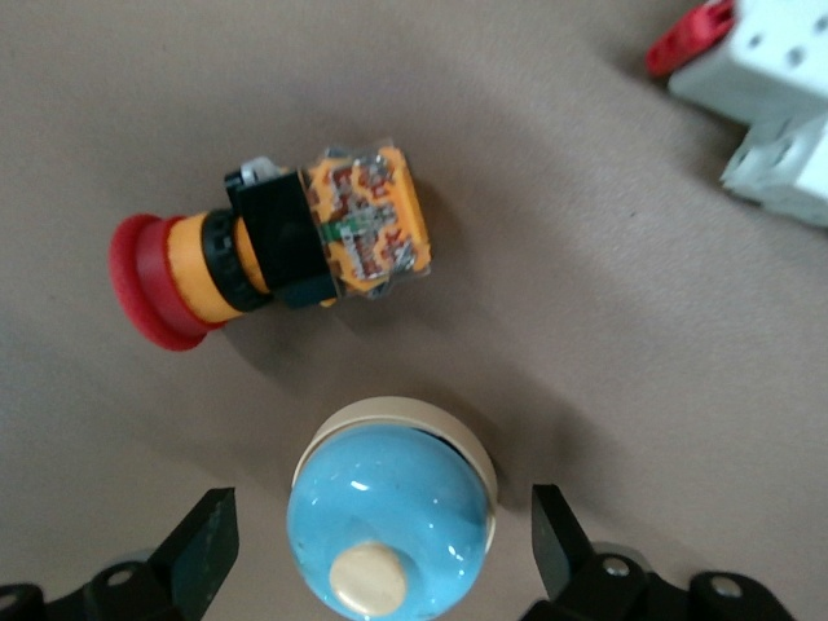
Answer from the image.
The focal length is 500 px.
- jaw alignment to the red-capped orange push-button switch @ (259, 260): 27 mm left, then 77 mm up
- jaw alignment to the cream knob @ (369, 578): 2 mm left, then 3 mm down
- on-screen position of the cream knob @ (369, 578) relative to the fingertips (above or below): below
